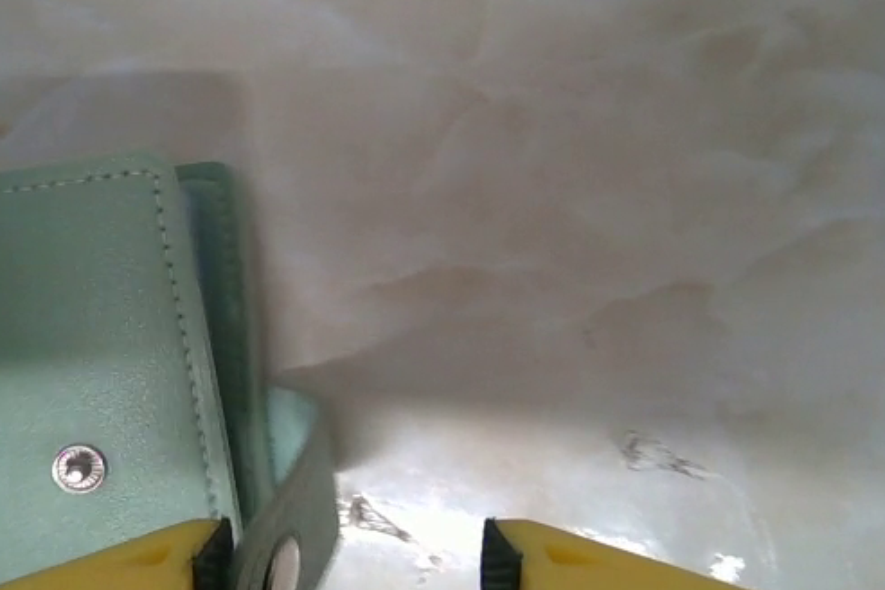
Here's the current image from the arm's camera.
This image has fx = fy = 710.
| the card holder at (13, 333) up/down offset (gripper frame) | 1.7 centimeters up |
| the card holder at (13, 333) horizontal side vs hand | Left |
| camera-to-card holder at (13, 333) distance | 11.2 centimeters |
